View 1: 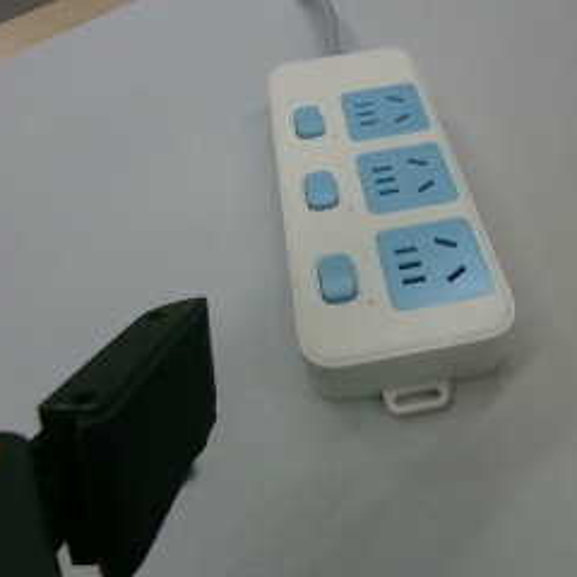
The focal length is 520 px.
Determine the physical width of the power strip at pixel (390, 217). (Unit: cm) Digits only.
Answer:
7.1
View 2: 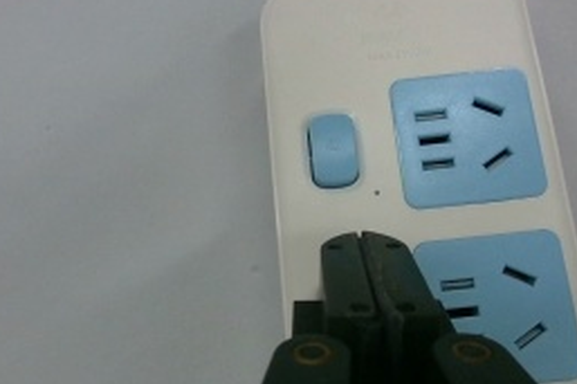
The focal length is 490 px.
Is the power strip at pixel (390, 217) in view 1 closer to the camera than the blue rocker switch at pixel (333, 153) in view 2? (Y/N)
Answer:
N.
